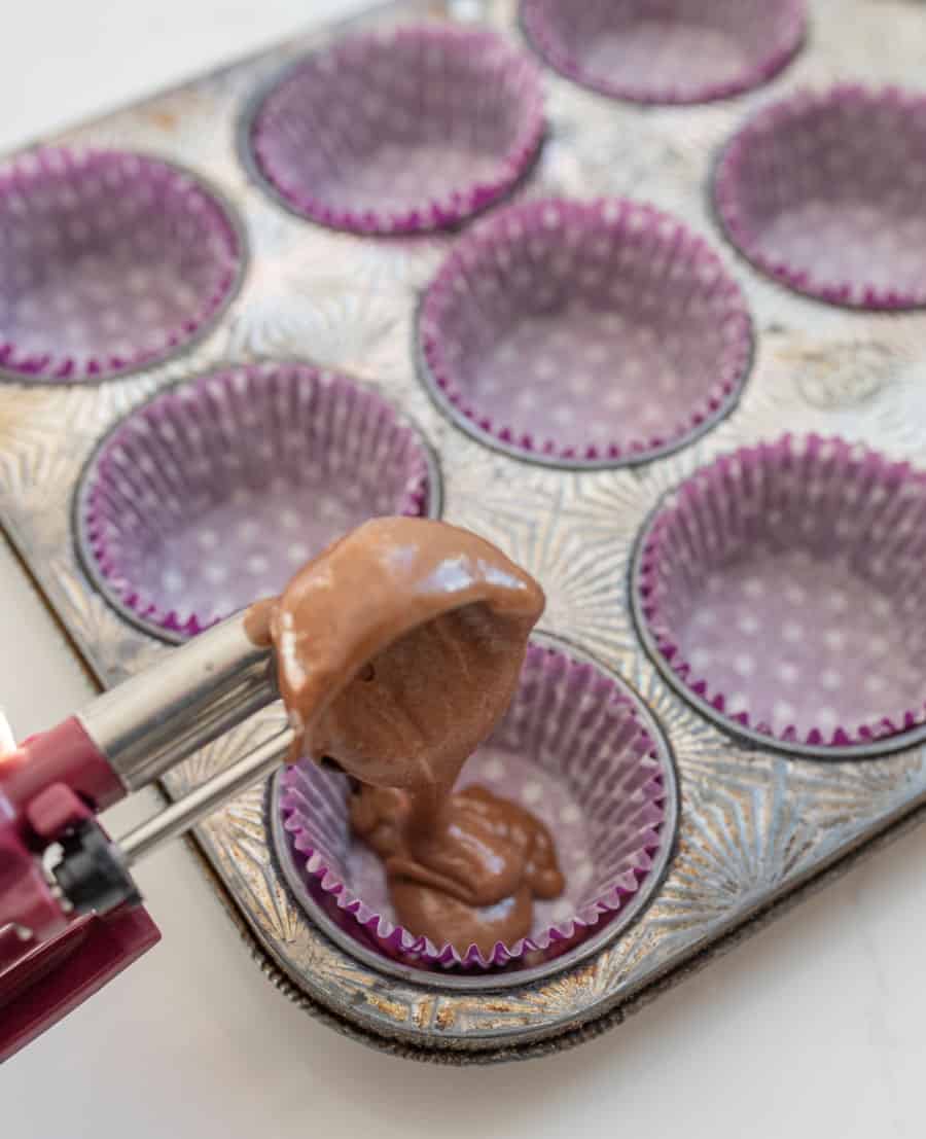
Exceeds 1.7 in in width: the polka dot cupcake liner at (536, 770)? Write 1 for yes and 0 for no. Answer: 1
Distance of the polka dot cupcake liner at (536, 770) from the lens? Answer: Looks like 15.1 in.
